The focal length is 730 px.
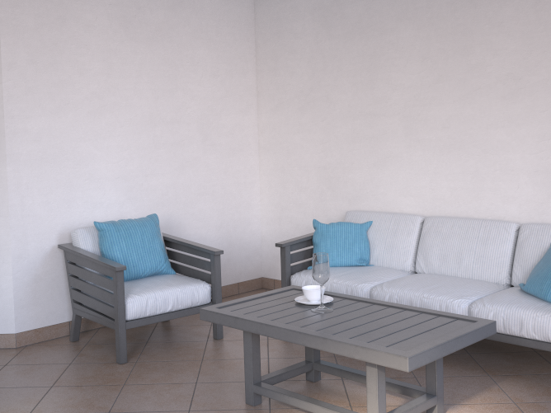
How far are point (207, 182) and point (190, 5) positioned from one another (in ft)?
4.64

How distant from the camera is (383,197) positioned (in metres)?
5.43

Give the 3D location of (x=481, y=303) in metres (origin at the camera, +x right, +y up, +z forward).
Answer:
(1.13, -0.53, 4.10)

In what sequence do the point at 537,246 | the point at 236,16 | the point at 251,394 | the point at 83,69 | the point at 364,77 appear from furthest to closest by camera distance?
the point at 236,16 → the point at 364,77 → the point at 83,69 → the point at 537,246 → the point at 251,394

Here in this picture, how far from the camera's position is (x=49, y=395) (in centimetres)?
392

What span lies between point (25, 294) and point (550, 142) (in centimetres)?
349

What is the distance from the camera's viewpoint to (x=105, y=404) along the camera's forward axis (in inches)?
149

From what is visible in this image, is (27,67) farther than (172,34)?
No

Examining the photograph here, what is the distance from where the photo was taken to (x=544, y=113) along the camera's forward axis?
14.9 feet

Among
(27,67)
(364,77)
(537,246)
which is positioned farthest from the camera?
(364,77)

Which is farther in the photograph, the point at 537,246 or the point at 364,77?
the point at 364,77

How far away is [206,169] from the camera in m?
5.88

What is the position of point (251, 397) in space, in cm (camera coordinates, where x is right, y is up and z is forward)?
(-12, -96, 371)

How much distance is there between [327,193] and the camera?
5.81 m

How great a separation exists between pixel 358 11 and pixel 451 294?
2.30m

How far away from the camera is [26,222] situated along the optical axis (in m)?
4.79

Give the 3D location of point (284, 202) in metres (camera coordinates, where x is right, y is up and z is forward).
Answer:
(0.07, 0.04, 6.14)

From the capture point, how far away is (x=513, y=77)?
4.65 metres

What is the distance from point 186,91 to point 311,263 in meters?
1.67

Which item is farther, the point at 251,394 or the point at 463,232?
the point at 463,232

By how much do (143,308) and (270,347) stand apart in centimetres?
84

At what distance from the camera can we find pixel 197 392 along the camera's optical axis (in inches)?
154

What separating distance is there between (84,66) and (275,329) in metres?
2.61
